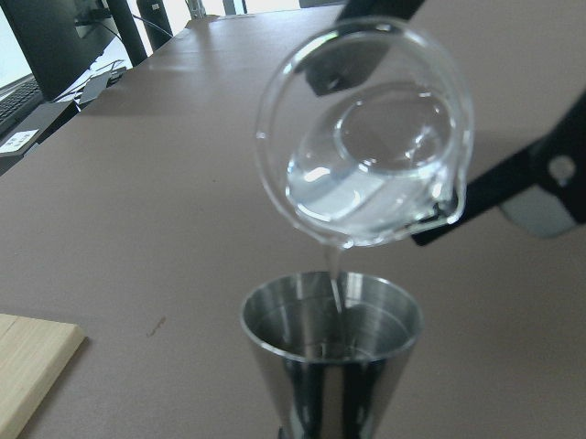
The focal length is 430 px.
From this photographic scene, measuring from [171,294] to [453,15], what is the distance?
0.846m

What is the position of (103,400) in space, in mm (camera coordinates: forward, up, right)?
(321, -135, -143)

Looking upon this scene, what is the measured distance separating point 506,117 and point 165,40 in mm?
868

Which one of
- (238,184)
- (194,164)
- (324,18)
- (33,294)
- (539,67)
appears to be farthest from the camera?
(324,18)

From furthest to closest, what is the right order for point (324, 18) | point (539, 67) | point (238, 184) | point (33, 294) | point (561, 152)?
point (324, 18) > point (539, 67) > point (238, 184) > point (33, 294) > point (561, 152)

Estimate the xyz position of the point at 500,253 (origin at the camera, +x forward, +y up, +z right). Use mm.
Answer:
(379, -28, 184)

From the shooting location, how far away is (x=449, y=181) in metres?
0.093

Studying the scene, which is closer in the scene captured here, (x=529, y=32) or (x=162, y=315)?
(x=162, y=315)

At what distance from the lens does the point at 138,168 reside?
0.583 m

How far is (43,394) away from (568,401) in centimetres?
37.5

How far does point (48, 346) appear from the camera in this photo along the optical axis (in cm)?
34.7

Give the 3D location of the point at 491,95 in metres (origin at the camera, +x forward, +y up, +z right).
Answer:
(0.606, 0.180, 0.282)

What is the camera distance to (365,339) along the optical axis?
5.11 inches

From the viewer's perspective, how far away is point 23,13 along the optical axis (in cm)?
68.7

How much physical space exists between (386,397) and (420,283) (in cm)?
27.1

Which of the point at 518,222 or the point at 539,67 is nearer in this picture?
the point at 518,222

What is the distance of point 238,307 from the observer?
1.225 feet

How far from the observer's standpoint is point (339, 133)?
13.0 cm

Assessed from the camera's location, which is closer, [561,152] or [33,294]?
[561,152]

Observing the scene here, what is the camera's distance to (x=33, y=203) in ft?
1.807

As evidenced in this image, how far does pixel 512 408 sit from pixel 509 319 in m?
0.072

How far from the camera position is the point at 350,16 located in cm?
10.2

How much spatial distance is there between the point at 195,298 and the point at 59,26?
68.2cm
